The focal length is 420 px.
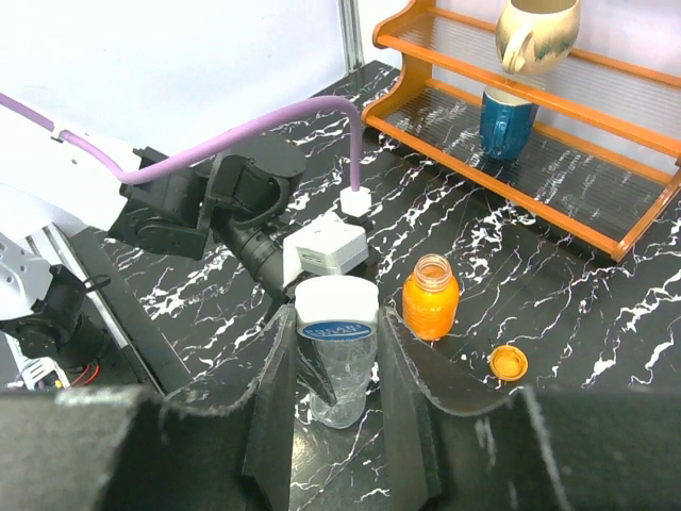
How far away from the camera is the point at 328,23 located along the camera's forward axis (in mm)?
894

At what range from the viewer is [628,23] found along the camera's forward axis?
0.54 meters

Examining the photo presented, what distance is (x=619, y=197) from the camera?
0.62 m

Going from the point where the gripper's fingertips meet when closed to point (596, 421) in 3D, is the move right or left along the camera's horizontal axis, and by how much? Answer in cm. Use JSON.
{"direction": "right", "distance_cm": 2.1}

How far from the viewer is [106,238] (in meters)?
0.70

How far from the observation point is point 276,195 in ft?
1.17

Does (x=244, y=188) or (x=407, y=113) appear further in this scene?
(x=407, y=113)

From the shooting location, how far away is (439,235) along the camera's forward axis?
62.1 centimetres

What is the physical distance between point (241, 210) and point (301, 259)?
8.7 centimetres

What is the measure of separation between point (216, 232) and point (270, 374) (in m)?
0.32

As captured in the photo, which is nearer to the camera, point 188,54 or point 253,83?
point 188,54

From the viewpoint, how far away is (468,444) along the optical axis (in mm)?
48

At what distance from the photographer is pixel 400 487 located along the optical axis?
0.09m

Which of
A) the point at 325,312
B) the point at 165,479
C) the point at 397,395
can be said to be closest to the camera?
the point at 165,479

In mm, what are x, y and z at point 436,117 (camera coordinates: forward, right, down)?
(797, 176, -273)

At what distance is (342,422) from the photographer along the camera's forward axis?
18.25 inches

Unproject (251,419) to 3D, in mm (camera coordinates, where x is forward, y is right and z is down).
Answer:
(62, -14, 24)

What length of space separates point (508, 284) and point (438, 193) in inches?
7.71

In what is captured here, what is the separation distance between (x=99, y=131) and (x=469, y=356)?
2.278 feet

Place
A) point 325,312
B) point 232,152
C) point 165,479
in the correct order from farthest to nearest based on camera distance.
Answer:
1. point 232,152
2. point 325,312
3. point 165,479

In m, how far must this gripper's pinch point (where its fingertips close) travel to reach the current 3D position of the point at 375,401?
0.36

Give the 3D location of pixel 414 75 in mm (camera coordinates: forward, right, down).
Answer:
(806, 135, -359)

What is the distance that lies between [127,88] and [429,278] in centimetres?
61.2

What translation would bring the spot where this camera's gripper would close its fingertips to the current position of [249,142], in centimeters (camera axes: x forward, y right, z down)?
(19.8, -7.8, -11.8)

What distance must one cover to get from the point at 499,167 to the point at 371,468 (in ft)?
1.67

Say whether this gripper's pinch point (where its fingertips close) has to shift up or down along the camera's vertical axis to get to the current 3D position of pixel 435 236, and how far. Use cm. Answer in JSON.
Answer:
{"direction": "up", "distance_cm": 5.4}
